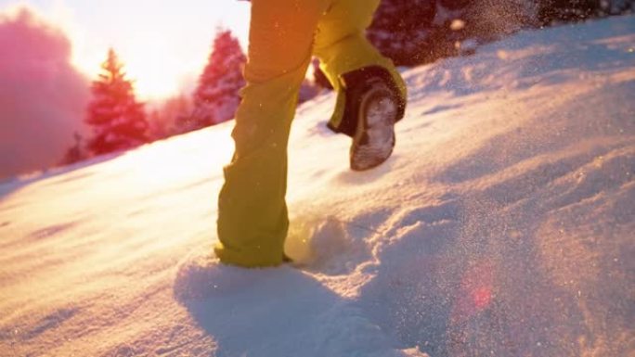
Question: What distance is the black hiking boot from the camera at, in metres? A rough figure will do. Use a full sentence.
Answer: Judging by eye, the black hiking boot is 1.7 metres from the camera.

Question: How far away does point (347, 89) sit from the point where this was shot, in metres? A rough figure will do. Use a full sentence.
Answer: Seen from the camera, point (347, 89) lies at a depth of 1.7 metres.

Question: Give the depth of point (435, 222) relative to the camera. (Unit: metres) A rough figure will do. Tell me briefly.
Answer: From the lens, point (435, 222) is about 1.6 metres away.

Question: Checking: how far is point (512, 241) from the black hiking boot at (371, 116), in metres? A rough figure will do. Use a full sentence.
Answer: Measured point to point, point (512, 241) and the black hiking boot at (371, 116) are 0.5 metres apart.

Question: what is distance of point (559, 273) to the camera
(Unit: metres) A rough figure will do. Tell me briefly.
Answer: Point (559, 273) has a depth from the camera of 1.5 metres.

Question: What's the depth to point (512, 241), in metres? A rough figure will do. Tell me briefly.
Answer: Measured from the camera, point (512, 241) is 1.5 metres away.

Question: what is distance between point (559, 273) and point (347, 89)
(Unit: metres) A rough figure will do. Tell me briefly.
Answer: The Euclidean distance from point (559, 273) to point (347, 89) measures 0.7 metres.

